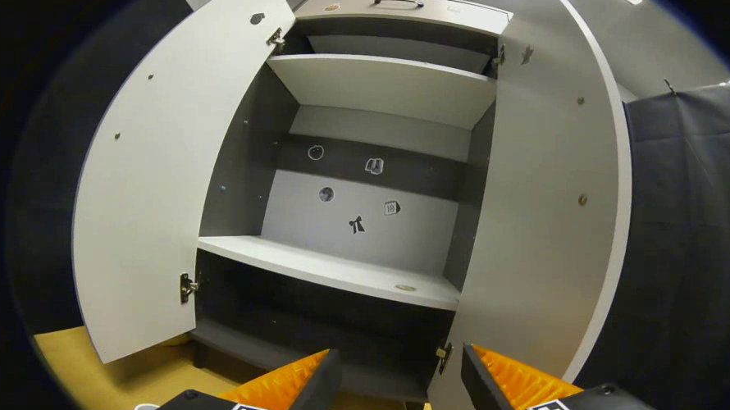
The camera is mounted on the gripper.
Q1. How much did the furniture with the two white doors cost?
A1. I can't tell its price from the photo.

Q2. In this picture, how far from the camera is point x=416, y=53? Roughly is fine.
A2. 570 millimeters.

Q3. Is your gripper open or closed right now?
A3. My gripper is open, with a gap between its two orange fingers.

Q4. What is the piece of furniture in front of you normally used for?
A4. Storing things on its shelves.

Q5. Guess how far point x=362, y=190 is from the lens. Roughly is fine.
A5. 636 millimeters.

